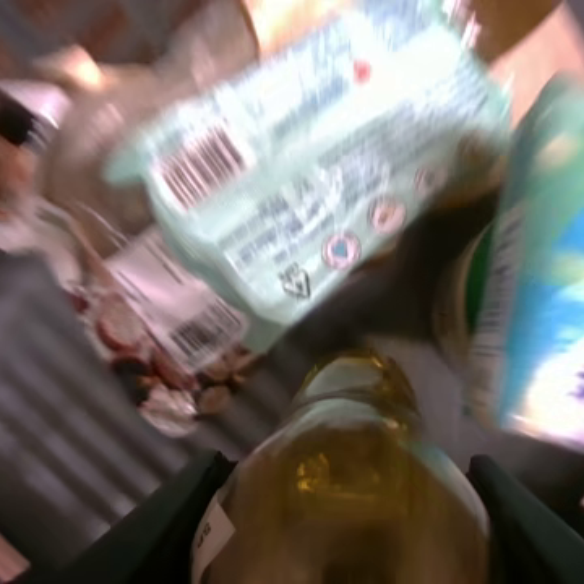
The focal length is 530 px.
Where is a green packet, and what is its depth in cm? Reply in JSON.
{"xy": [291, 164], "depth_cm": 16.4}
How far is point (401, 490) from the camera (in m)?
0.07
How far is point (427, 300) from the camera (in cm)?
21.8
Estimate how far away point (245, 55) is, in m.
0.17
